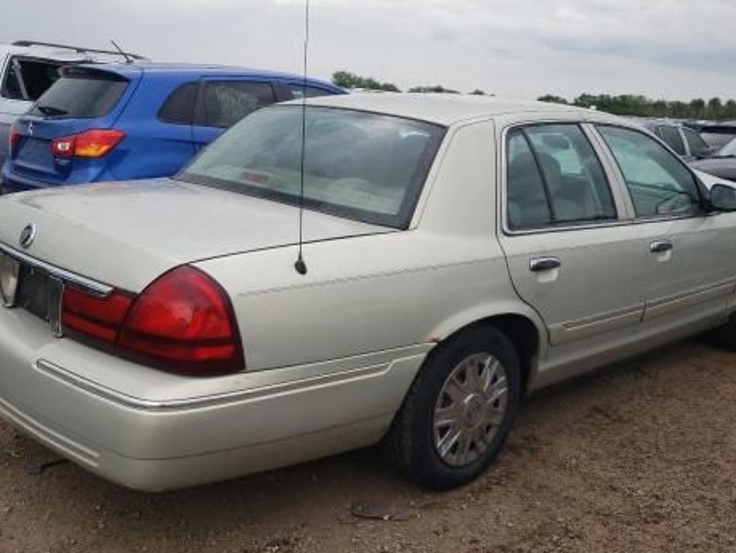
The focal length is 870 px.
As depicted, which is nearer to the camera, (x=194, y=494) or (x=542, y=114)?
(x=194, y=494)

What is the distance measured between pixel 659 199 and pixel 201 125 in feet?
11.7

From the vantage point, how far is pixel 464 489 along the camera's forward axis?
345 cm

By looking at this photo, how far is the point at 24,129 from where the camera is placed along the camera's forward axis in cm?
663

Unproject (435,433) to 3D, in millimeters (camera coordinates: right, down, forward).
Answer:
(253, 591, 3258)

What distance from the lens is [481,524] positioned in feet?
10.5

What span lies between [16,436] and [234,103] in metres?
3.84

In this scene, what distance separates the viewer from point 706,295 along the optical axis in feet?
15.6

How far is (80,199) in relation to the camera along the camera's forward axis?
3.30 metres

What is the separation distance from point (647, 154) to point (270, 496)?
2656mm

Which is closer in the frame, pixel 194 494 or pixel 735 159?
pixel 194 494

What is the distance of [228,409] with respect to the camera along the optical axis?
8.53ft

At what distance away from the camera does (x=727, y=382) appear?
4947 millimetres

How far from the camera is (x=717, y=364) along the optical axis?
5.26 metres

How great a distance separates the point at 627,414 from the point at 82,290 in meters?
2.81

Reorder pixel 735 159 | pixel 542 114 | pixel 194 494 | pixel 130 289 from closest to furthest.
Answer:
1. pixel 130 289
2. pixel 194 494
3. pixel 542 114
4. pixel 735 159

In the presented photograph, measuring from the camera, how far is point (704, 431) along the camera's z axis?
4198mm

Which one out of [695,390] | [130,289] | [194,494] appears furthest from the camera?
[695,390]

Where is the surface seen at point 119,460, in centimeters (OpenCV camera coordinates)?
(-72, 54, 257)

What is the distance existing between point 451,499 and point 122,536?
1.22 meters

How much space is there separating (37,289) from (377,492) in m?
1.45

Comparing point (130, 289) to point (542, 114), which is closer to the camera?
point (130, 289)

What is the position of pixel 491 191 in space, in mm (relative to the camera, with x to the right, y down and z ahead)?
(492, -338, 3457)
